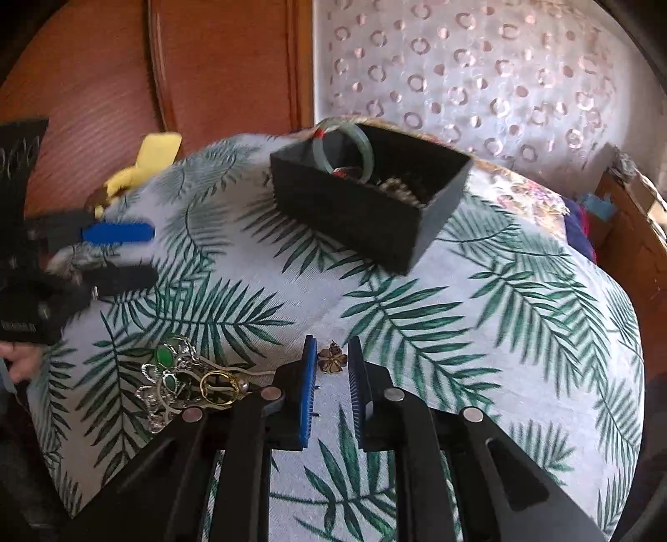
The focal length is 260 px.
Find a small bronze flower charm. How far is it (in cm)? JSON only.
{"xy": [332, 360], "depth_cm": 12.7}
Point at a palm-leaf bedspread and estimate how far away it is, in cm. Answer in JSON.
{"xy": [505, 322], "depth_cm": 14.4}
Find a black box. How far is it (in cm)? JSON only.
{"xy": [392, 232], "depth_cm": 14.9}
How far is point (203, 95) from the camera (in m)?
0.680
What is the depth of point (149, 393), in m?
0.114
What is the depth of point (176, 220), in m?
0.222
